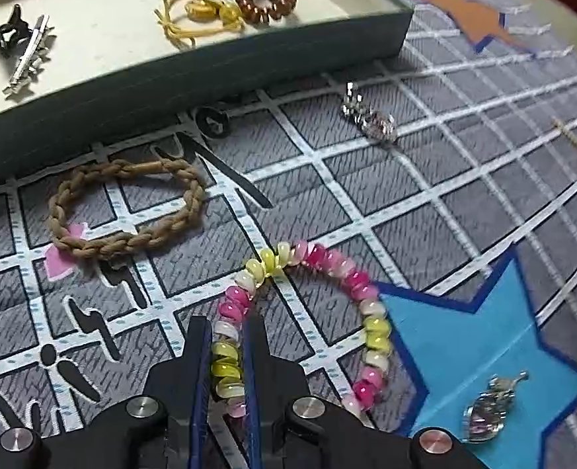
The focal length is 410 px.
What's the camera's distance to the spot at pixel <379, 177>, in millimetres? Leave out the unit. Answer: 184
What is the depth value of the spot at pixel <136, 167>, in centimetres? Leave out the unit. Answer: 15.5
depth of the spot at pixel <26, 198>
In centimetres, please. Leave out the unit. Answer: 14.4
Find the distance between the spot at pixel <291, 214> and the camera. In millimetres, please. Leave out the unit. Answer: 165
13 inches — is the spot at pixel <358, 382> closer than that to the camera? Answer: Yes.
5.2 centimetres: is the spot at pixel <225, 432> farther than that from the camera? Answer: Yes.
